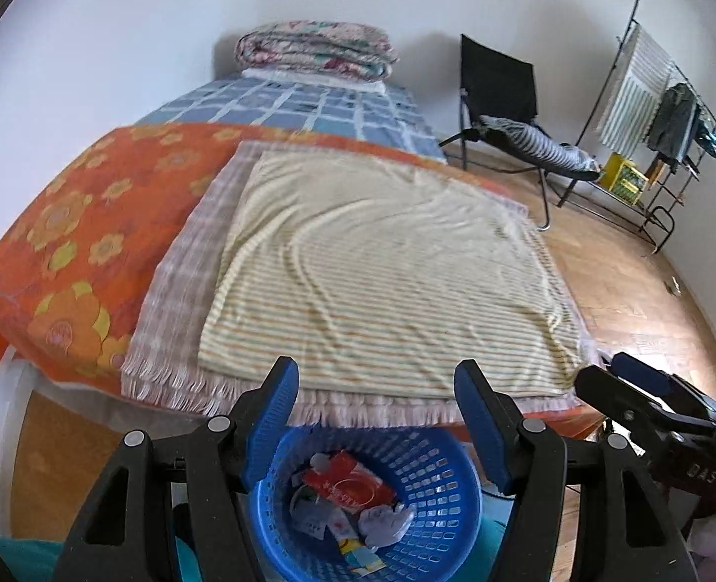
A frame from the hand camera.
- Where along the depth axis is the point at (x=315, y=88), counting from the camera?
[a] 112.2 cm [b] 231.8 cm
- a
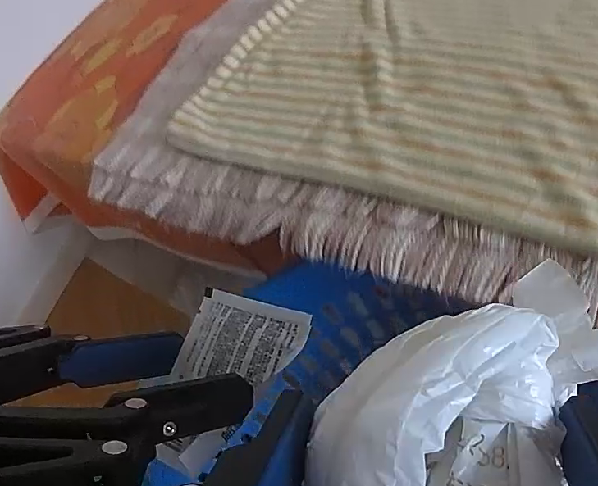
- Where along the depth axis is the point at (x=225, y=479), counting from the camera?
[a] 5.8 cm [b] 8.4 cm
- b
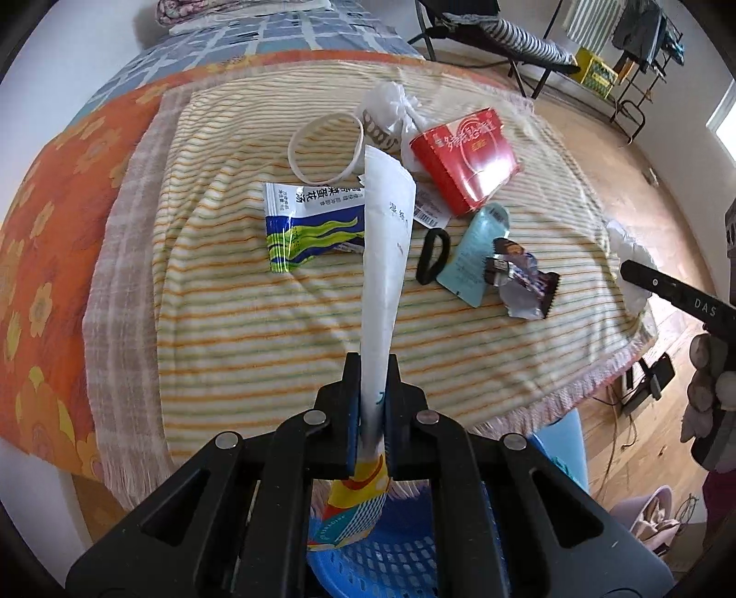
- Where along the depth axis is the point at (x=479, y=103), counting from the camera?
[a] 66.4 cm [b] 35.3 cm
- b
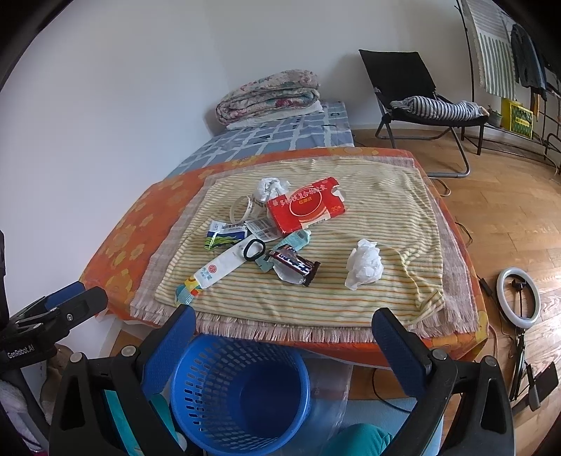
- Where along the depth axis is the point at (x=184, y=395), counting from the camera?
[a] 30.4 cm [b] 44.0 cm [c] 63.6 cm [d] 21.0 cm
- a
